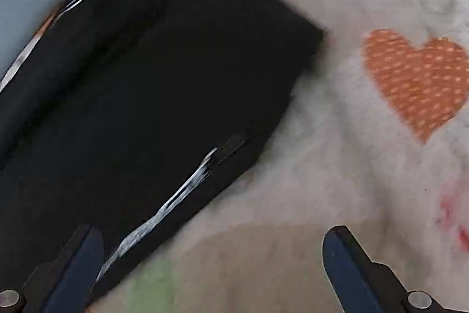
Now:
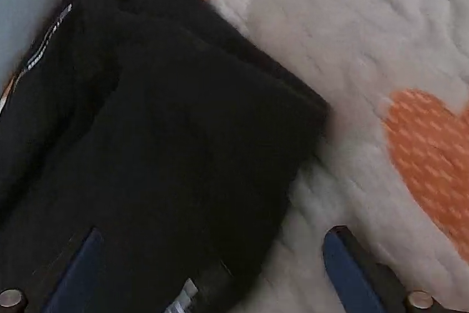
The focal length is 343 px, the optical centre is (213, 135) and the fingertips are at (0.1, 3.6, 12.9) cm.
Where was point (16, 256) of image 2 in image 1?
[35, 167]
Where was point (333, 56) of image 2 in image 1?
[331, 5]
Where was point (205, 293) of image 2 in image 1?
[221, 154]
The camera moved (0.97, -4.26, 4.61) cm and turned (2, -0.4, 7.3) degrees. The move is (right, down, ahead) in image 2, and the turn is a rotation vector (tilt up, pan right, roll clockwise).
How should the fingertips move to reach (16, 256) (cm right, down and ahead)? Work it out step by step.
Match in image 1: (35, 167)
Lens distortion: too large to triangulate
Estimated depth ≈ 22.3 cm
Right of the camera ≈ -15.4 cm
Down from the camera ≈ 9.4 cm
From the fingertips = (right, down, depth) - fingertips = (-15.4, 9.4, 22.3) - (0.1, 3.6, 12.9) = (-15.5, 5.8, 9.4) cm
Is that point where the fingertips would close? no
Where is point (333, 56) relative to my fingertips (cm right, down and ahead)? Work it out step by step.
Match in image 1: (331, 5)
Lens distortion: too large to triangulate
Estimated depth ≈ 13.1 cm
Right of the camera ≈ 4.9 cm
Down from the camera ≈ -3.2 cm
From the fingertips = (right, down, depth) - fingertips = (4.9, -3.2, 13.1) - (0.1, 3.6, 12.9) = (4.8, -6.8, 0.2) cm
Is that point where the fingertips would close? no
